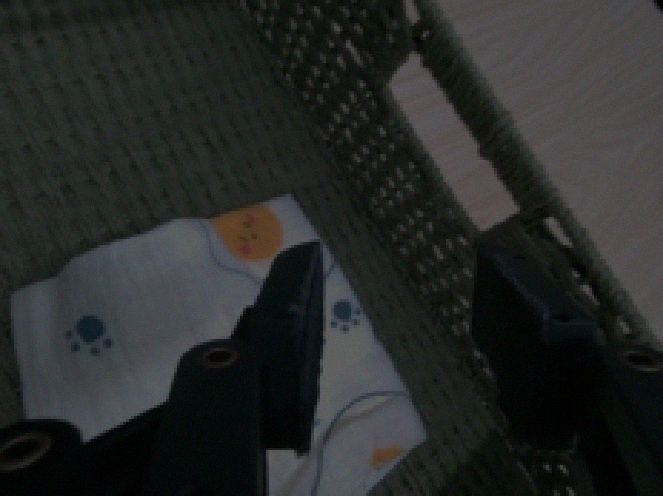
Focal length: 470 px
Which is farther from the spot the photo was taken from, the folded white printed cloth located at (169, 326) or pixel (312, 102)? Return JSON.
{"answer": "pixel (312, 102)"}
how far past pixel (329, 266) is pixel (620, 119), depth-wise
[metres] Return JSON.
{"answer_m": 0.178}
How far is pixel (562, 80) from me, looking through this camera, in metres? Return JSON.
{"answer_m": 0.401}
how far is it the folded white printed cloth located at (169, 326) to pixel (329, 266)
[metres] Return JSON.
{"answer_m": 0.082}
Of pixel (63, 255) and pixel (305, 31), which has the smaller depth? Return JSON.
{"answer": "pixel (63, 255)"}
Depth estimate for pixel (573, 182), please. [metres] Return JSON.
{"answer_m": 0.358}
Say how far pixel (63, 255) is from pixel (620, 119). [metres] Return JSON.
{"answer_m": 0.452}
